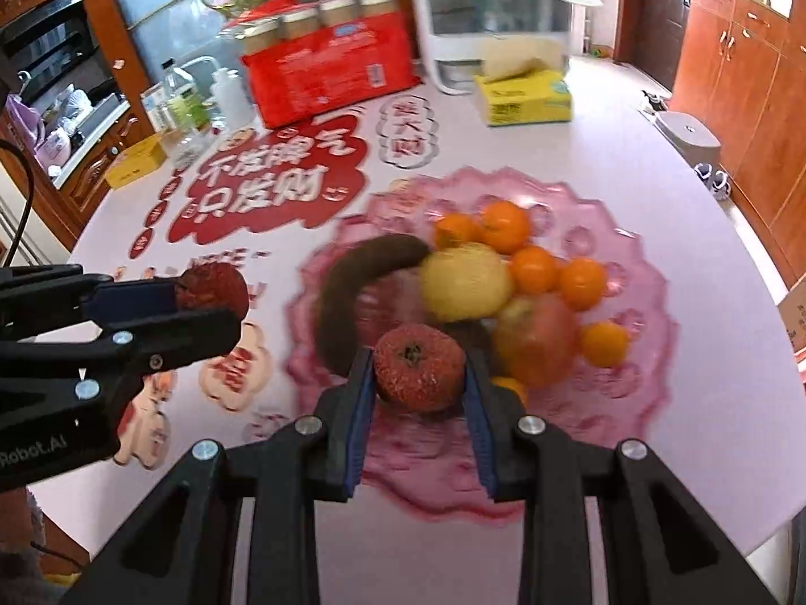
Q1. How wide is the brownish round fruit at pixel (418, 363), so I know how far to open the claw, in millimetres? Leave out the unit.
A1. 28

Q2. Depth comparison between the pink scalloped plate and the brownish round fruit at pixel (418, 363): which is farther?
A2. pink scalloped plate

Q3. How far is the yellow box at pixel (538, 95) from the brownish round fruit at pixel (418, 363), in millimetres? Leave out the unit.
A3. 453

